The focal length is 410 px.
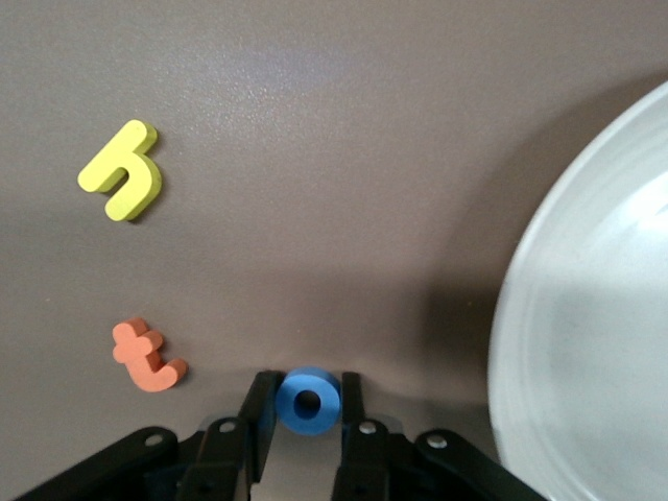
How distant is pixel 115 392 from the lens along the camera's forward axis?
16.5cm

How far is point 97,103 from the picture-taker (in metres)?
0.152

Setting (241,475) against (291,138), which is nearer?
(241,475)

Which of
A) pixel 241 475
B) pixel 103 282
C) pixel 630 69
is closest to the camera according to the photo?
pixel 241 475

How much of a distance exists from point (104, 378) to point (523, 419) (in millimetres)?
163

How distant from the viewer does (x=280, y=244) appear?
0.153 metres

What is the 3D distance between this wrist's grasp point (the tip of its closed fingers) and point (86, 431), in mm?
96

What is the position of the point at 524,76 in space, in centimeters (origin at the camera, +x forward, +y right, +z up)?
(14.0, 6.5, 6.1)

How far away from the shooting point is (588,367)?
0.474 ft

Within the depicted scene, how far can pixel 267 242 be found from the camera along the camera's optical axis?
0.153 meters

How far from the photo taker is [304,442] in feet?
0.529

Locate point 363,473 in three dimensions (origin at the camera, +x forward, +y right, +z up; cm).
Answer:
(9.2, 0.6, -5.1)

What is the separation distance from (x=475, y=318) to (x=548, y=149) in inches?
2.59

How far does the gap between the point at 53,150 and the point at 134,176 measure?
0.039 meters

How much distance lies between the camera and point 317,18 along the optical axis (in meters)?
0.143

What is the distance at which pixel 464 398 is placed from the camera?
0.153m

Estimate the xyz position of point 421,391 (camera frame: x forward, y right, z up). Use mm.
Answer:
(155, 32, -54)

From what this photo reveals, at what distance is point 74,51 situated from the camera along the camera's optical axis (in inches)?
5.91

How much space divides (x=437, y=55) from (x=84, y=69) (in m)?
0.131

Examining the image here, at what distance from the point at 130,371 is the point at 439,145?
5.65 inches

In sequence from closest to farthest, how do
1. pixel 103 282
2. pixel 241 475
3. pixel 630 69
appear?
pixel 241 475 < pixel 630 69 < pixel 103 282

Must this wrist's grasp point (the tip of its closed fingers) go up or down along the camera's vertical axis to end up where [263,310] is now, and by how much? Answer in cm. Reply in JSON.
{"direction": "up", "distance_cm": 3.7}

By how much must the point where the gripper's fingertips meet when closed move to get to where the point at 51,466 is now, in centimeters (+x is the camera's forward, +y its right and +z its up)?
(0.7, -11.1, -3.2)

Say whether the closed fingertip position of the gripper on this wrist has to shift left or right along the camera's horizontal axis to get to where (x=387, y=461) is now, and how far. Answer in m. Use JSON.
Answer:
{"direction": "right", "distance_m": 0.024}

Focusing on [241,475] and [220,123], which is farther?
[220,123]

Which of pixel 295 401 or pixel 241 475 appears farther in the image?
pixel 295 401

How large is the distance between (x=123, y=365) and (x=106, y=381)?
1.0 centimetres
